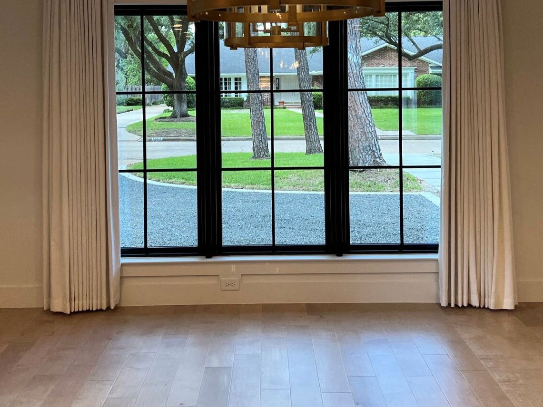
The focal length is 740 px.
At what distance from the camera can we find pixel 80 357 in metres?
4.45

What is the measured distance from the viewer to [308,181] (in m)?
5.72

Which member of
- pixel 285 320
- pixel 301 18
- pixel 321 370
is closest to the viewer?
pixel 301 18

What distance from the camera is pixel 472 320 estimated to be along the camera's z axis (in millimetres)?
5170

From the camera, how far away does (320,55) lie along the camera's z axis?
18.6 feet

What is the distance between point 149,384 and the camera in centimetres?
397

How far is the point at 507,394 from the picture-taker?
3.75 m

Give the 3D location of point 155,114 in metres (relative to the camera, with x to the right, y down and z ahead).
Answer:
(-0.89, -0.68, 5.67)

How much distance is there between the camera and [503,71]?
538 cm

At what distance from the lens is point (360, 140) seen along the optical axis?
5695mm

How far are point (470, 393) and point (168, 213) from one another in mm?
2847

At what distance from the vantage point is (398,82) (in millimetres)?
5667

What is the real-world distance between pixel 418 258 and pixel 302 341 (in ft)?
4.57

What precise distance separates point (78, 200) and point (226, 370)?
1.94 m

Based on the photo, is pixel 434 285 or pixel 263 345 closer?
pixel 263 345

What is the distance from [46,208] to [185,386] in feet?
7.04

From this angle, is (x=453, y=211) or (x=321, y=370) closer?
(x=321, y=370)

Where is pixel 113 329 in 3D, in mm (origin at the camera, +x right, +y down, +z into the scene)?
(-1081, 862, 5040)

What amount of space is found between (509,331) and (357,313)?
3.53 feet

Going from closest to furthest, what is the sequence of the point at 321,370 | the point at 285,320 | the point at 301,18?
the point at 301,18 < the point at 321,370 < the point at 285,320

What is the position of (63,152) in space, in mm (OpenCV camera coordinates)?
(-1508, -371, 5341)

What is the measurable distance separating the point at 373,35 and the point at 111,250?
101 inches
